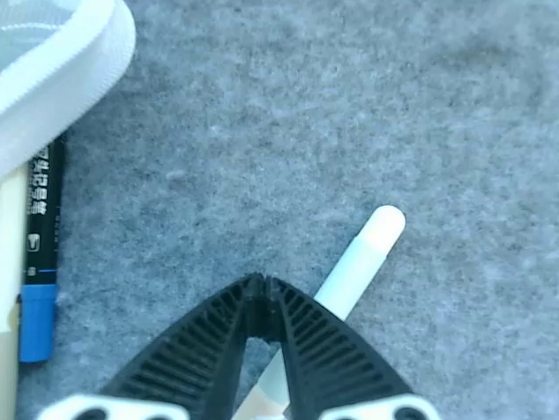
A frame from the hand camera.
(1) If I'm looking through this camera, how far away is the surface at (479, 194)? Answer in a sentence.
Solution: Relative to the camera, the surface at (479, 194) sits at a depth of 13 cm.
(2) Nearer to camera: the surface at (381, 114), or the surface at (321, 369)? Answer in a sentence.
Solution: For the surface at (381, 114) versus the surface at (321, 369), closer to the camera is the surface at (321, 369).
(3) Estimate the distance from the camera to the marker near (39, 228). Answer in a sentence.
Solution: The distance between the lens and the marker near (39, 228) is 14 cm.
(4) I want to know how far the surface at (253, 50) is from the camera. Answer in a sentence.
Solution: In this image, the depth of the surface at (253, 50) is roughly 15 cm.
(5) Can you tell how far the surface at (465, 123) is from the camera? Answer in a sentence.
Solution: The camera sees the surface at (465, 123) at a depth of 14 cm.
(6) Where along the depth axis is the surface at (113, 127), counting from the camera? Answer in a sentence.
Solution: Looking through the camera, the surface at (113, 127) is about 15 cm away.
(7) Need depth of the surface at (470, 138) from the camera. Answer in a sentence.
Solution: Relative to the camera, the surface at (470, 138) sits at a depth of 14 cm.
